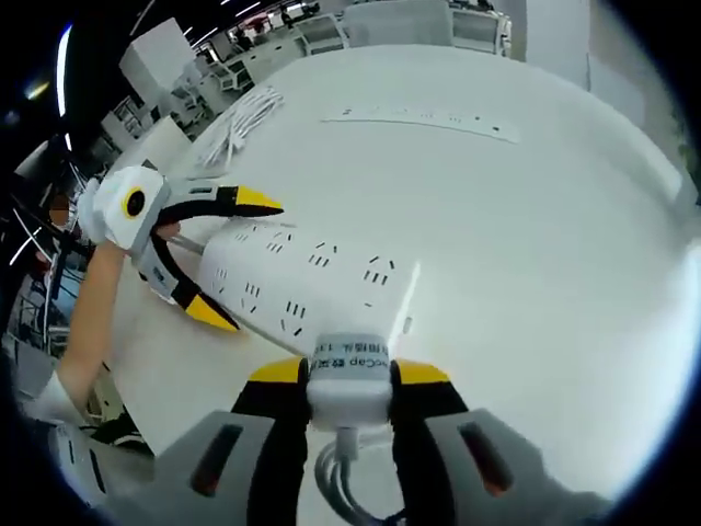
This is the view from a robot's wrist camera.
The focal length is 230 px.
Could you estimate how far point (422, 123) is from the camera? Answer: 274 millimeters.
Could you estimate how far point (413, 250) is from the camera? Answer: 196 millimeters.
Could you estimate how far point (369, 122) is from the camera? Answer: 298 millimeters.
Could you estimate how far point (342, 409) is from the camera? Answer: 82 millimeters.
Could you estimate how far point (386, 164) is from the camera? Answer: 249 millimeters.
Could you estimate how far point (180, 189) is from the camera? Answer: 184 millimeters.
